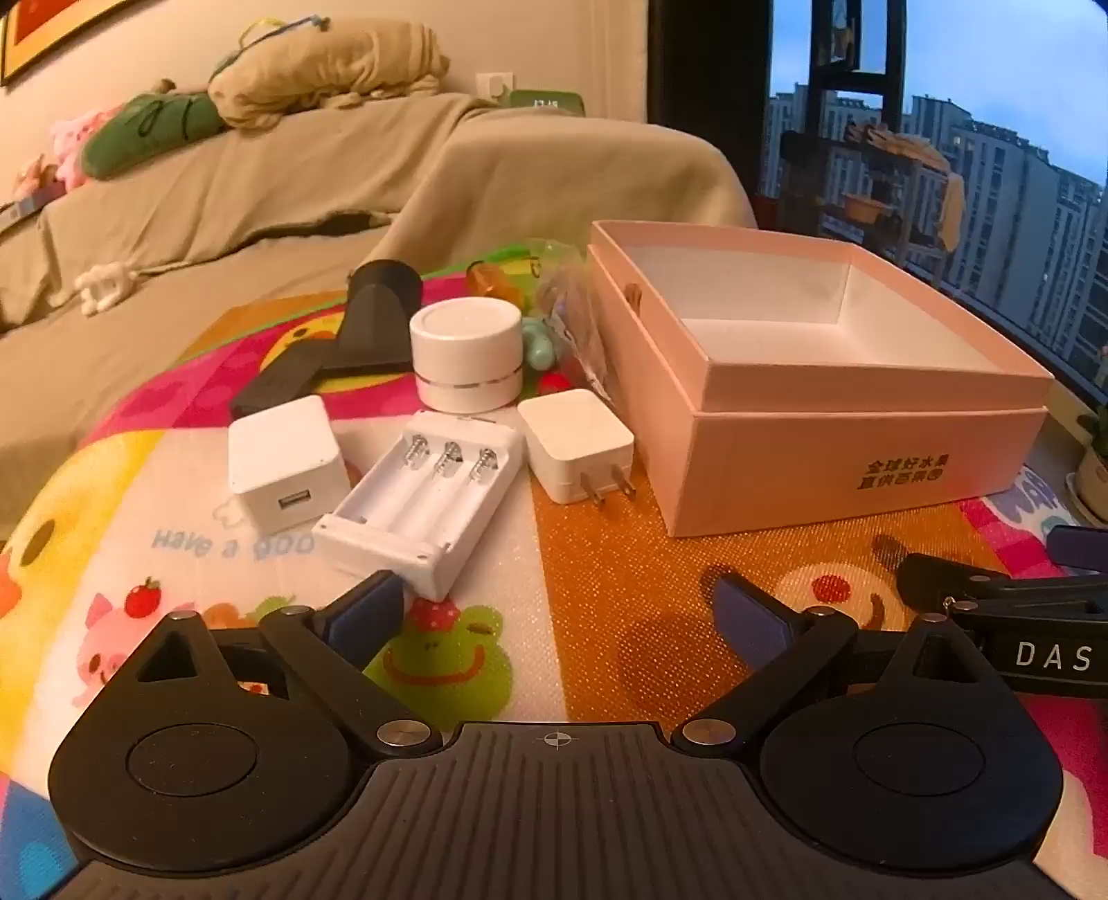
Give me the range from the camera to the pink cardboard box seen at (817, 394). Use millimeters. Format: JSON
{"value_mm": 142}

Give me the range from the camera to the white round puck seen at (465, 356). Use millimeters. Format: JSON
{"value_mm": 219}

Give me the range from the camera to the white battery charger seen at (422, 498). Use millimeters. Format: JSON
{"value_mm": 184}

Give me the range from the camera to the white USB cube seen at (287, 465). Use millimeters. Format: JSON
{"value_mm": 168}

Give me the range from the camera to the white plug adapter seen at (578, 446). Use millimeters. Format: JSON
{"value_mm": 181}

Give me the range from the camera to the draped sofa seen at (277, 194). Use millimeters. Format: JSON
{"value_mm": 807}

